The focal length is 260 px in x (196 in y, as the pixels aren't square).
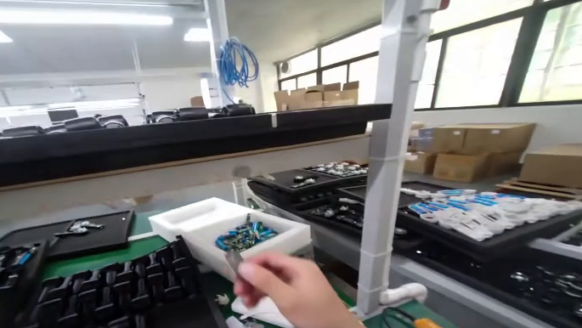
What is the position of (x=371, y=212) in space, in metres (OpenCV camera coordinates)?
(0.135, 0.114, 0.485)

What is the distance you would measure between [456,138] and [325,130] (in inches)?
156.37

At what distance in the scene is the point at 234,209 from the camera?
1.069 metres

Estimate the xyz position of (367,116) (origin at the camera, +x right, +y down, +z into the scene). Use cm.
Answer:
(9.1, -7.7, 37.5)

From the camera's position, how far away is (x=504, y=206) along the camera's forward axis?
91.2 centimetres

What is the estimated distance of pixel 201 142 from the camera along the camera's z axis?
0.302m

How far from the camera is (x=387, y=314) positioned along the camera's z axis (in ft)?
1.813

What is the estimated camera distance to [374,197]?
476 millimetres

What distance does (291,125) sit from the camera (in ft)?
1.097

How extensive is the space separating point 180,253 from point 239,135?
621mm

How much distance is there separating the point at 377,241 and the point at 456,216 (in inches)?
19.31

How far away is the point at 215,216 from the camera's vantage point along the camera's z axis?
3.277ft

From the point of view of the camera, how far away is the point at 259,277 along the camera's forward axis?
0.766 feet

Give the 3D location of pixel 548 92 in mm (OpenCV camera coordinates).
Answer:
(2512, -903, 3422)

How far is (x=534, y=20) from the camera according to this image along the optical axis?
9.325 ft
